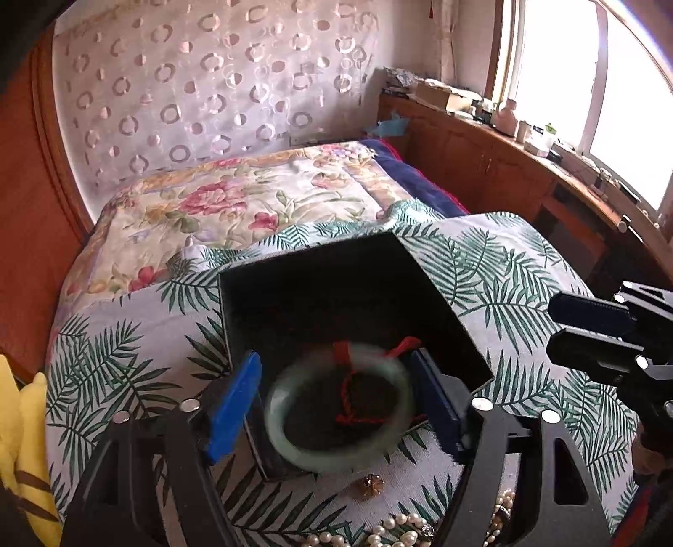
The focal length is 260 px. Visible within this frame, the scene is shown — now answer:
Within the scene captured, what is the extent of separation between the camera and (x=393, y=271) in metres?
0.186

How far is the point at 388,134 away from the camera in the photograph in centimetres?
151.5

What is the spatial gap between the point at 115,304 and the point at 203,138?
178.2 cm

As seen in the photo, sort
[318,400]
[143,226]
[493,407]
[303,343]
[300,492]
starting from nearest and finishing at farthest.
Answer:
1. [493,407]
2. [300,492]
3. [318,400]
4. [303,343]
5. [143,226]

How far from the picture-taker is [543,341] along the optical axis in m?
0.192

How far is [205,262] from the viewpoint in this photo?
1.799 ft

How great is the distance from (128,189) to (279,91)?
122.0 cm

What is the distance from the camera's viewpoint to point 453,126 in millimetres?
1215

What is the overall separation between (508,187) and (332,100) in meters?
1.382

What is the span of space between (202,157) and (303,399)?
6.437 ft

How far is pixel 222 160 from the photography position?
1.058 metres

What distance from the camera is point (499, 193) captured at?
1.120 m

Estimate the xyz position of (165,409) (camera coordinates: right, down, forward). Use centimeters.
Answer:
(-12.5, 9.0, 14.4)

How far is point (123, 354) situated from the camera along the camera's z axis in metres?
0.166

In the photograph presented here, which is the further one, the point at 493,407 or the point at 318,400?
the point at 318,400

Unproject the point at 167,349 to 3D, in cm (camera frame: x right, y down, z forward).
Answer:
(-13.9, 5.1, 17.6)

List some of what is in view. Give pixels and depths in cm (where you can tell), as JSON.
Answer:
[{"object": "black box", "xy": [294, 294], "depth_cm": 18.1}, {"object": "blurred jade bangle", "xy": [340, 408]}]

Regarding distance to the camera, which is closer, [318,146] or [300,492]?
[300,492]
